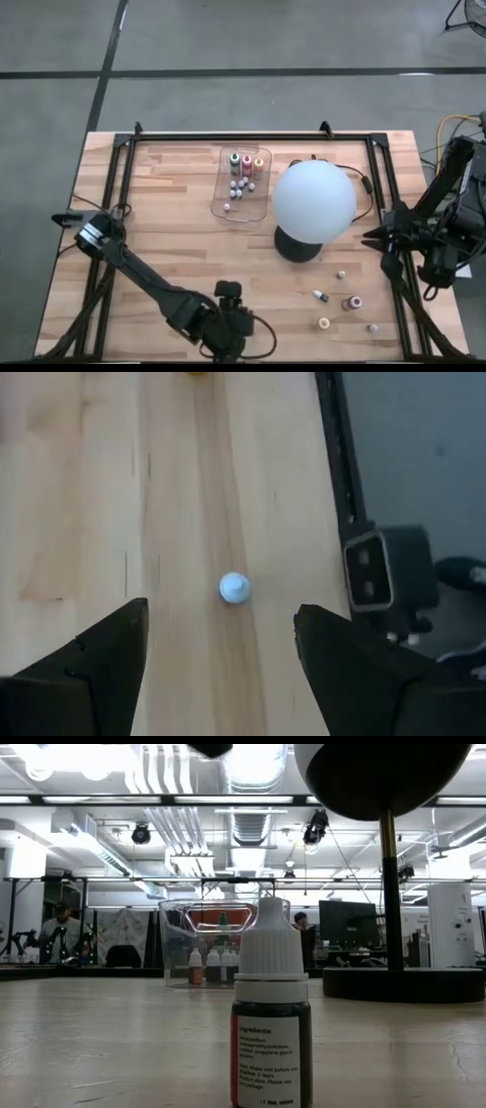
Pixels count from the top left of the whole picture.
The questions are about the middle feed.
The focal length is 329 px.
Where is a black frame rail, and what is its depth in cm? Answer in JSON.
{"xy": [336, 454], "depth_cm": 24.1}
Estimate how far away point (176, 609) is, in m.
0.225
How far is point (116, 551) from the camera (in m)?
0.234
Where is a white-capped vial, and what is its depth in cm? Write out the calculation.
Location: (234, 586)
Edge pixels: (218, 588), (250, 588)
Size in the image = 250 - 218 = 32 px
Physical size ~ 1.9 cm
Distance = focal length * physical size / size in the image = 329 * 1.9 / 32 = 19.5 cm
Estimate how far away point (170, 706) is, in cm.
21.3
